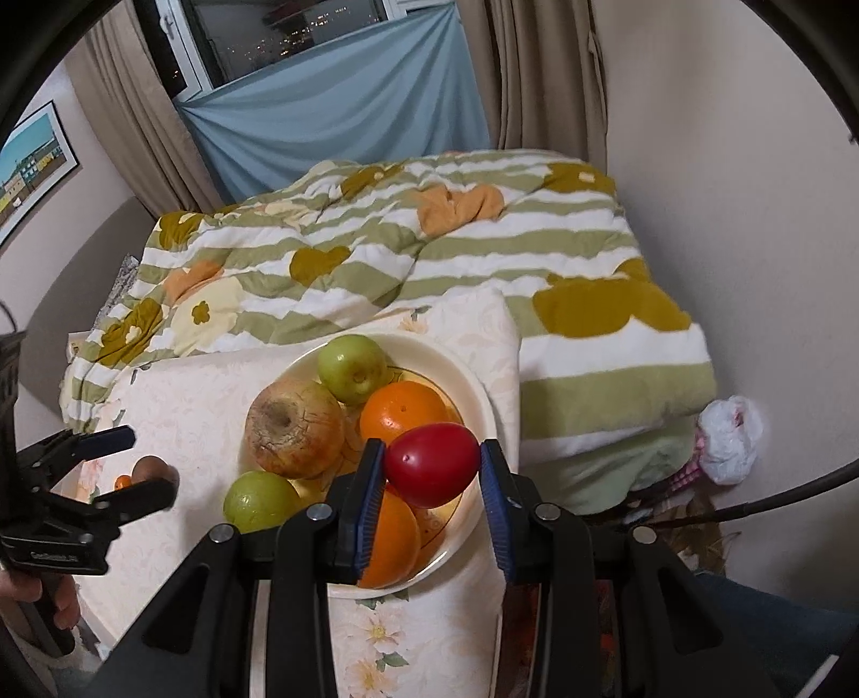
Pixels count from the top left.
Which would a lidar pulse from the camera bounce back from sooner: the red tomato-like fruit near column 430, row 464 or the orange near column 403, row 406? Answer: the red tomato-like fruit
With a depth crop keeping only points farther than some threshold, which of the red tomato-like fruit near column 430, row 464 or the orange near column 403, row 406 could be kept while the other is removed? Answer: the orange
